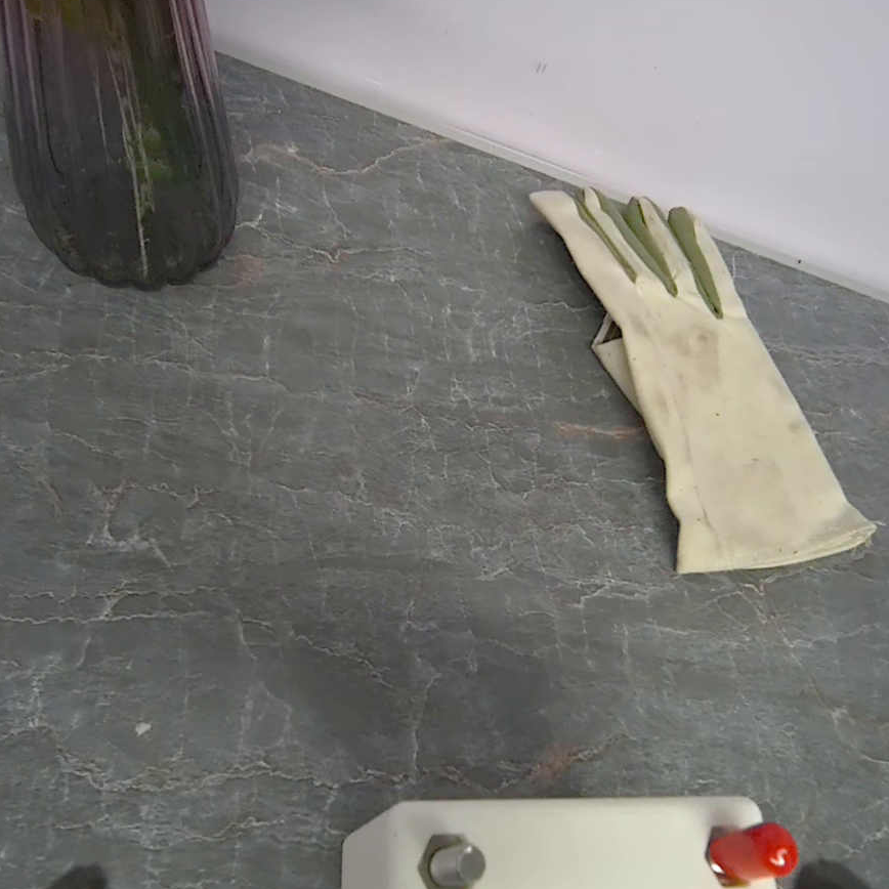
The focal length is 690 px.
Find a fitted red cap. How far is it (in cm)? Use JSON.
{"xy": [752, 852], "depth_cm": 17.7}
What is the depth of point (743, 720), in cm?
33.3
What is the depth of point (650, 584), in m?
0.353
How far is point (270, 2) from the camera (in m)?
0.440
